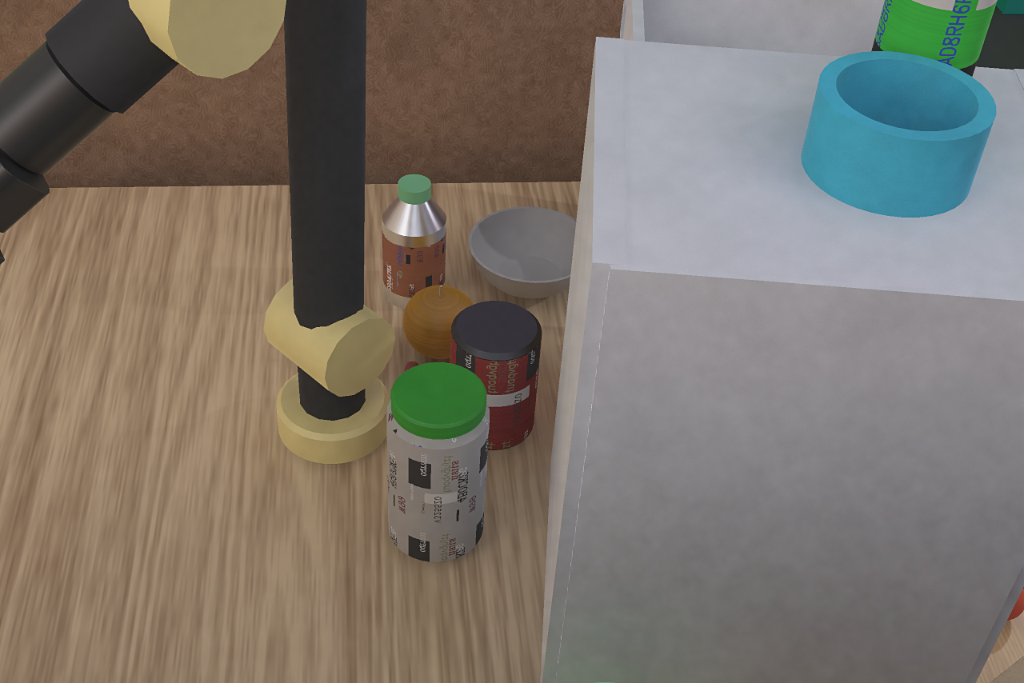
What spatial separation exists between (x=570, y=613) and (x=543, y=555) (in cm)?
18.2

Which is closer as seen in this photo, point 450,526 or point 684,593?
point 684,593

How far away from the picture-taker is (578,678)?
2.840 ft

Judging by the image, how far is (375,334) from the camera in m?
1.005

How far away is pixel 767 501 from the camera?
2.429ft

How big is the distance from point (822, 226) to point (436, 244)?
1.828ft

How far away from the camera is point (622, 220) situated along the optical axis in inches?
26.31

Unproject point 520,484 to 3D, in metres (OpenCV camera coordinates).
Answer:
(0.007, 0.118, 1.057)

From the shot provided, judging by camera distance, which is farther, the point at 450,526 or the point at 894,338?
the point at 450,526

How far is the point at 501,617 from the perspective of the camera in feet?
3.132

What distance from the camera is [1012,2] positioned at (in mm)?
3181

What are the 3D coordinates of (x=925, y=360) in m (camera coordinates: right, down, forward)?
(0.215, 0.010, 0.664)

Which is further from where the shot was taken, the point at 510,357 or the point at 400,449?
the point at 510,357

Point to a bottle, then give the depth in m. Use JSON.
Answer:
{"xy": [413, 241], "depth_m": 1.167}

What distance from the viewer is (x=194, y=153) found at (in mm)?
1394

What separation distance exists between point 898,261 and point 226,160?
0.921 m

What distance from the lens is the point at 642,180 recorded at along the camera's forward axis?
699mm

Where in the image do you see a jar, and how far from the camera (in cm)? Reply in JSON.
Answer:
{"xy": [437, 461], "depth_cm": 91.0}

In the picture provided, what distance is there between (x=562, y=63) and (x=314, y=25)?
1.887 feet
